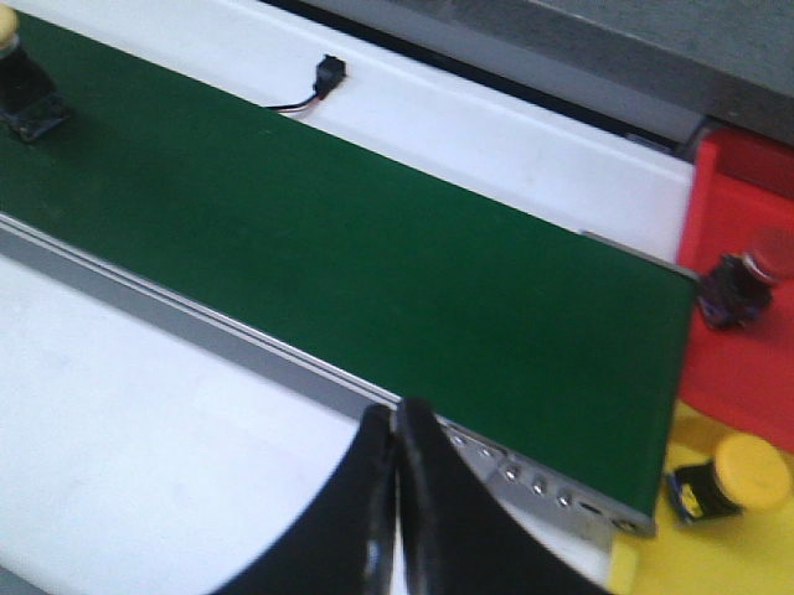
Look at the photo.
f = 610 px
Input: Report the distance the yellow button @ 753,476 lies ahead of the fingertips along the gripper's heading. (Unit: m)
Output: 0.159 m
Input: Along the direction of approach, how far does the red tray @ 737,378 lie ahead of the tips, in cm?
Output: 27.2 cm
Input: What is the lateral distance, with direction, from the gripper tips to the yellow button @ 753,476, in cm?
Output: 17.7 cm to the right
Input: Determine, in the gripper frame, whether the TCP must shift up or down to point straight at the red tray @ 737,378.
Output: down
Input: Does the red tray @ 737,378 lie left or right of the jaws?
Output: right
